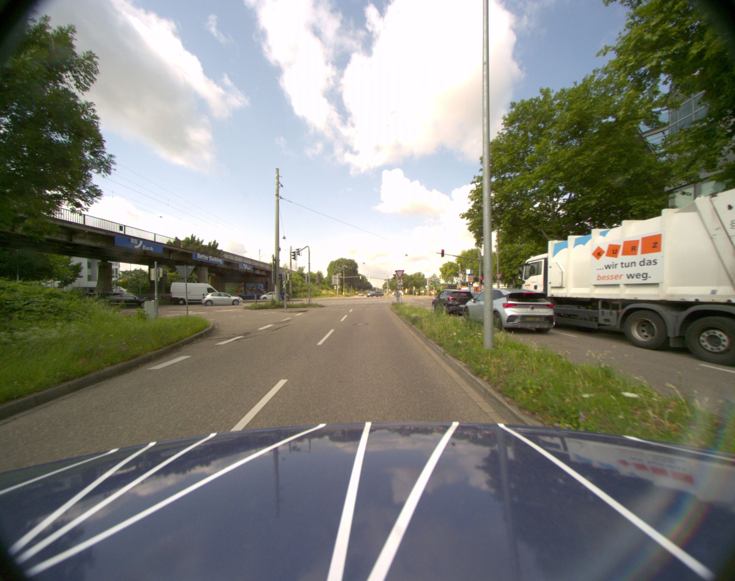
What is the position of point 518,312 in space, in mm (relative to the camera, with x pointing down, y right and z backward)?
(565, 4444, -7655)

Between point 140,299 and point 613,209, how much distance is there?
131 feet

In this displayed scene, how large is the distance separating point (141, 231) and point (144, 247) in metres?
1.62

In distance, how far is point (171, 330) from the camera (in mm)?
9148

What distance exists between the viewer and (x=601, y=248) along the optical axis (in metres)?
7.71

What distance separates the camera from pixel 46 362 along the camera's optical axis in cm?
484

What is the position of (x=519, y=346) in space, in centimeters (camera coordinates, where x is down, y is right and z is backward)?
(115, 324, -557)

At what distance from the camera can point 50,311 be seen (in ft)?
29.6

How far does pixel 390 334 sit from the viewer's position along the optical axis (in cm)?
982

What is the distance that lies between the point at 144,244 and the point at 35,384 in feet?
88.6

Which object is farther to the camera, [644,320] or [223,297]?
[223,297]

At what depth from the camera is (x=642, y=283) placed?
261 inches

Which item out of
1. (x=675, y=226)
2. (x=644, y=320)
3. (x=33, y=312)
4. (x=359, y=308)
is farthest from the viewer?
(x=359, y=308)

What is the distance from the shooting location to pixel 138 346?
6.68 meters

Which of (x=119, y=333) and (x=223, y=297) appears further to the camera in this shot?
(x=223, y=297)

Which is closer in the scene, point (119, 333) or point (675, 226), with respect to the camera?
point (675, 226)

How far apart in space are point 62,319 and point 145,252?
21340mm

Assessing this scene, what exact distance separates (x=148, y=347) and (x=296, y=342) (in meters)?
3.89

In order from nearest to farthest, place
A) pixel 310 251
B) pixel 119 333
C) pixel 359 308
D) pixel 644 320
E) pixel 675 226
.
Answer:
pixel 675 226 < pixel 644 320 < pixel 119 333 < pixel 359 308 < pixel 310 251

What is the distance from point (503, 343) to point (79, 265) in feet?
277

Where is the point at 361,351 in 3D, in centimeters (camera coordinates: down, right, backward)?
(162, -19, -716)

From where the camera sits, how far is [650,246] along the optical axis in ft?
21.2

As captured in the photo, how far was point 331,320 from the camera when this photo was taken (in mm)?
14826
